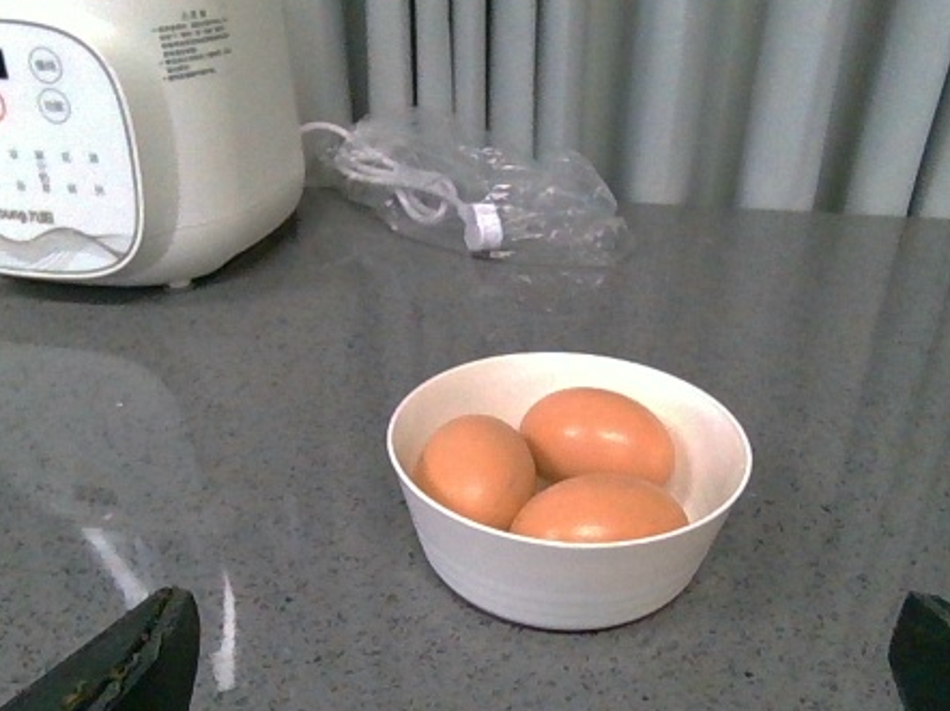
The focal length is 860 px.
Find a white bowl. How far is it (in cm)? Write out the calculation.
Pixel: (542, 585)
Opposite edges: (402, 491), (740, 491)
Apparent size = 740 - 402 = 338 px
Physical size ≈ 10.5 cm
Distance from the camera = focal length * physical size / apparent size = 860 * 10.5 / 338 = 26.7 cm
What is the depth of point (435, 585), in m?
0.29
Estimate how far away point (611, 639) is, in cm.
26.8
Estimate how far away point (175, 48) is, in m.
0.43
